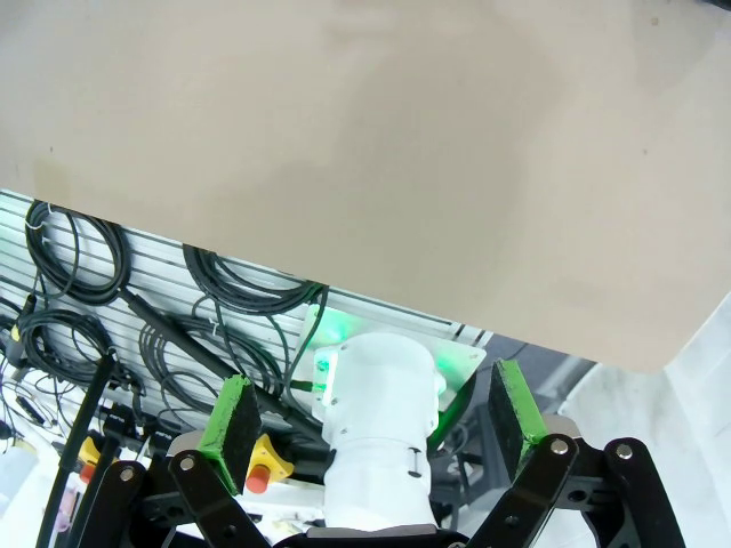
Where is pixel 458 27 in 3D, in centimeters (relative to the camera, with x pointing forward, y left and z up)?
(19.6, -5.7, 14.2)

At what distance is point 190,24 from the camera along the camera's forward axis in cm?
21.7

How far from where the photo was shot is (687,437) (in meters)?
0.926

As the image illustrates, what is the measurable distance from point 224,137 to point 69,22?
0.177 m

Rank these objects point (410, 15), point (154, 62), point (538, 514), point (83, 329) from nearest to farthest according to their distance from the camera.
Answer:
point (538, 514)
point (410, 15)
point (154, 62)
point (83, 329)

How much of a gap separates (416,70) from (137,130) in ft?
0.670

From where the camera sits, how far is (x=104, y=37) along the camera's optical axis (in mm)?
227

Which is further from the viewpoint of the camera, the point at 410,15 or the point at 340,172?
the point at 340,172

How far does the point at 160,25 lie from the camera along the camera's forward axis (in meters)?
0.220

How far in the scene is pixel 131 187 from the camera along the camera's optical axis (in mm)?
297

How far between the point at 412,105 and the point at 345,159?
5.5 cm

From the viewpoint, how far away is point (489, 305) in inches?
11.55

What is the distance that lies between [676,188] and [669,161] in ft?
0.069

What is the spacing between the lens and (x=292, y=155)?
259mm

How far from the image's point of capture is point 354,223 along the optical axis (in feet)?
0.915

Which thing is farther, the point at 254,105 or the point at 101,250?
the point at 101,250

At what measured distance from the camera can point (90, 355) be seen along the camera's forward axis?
0.498 m

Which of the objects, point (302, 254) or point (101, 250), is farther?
point (101, 250)

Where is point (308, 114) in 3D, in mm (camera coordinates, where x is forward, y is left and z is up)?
(242, 28, 105)

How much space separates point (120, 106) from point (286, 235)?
0.164 metres

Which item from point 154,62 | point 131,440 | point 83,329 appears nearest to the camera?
point 154,62

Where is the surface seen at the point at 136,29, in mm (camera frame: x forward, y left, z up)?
(222, 152, 177)

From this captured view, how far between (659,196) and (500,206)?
11.4 cm
